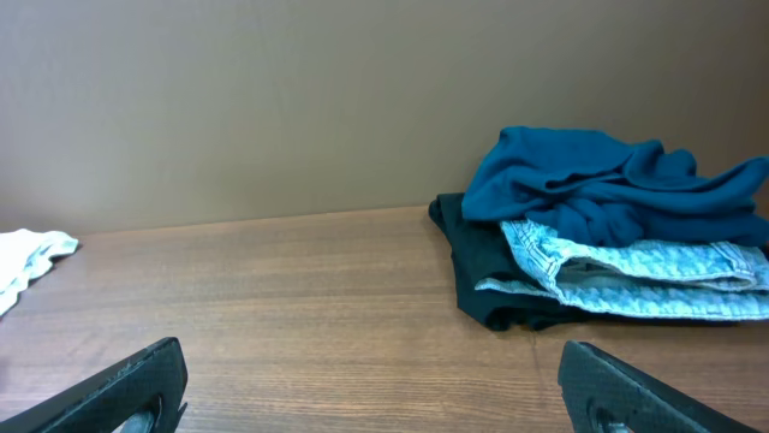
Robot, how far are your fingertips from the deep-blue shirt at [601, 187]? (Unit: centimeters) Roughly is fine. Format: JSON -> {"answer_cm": 36}
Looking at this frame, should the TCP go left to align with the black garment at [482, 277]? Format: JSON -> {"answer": false}
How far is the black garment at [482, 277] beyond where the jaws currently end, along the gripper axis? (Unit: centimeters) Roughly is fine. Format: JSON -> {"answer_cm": 25}
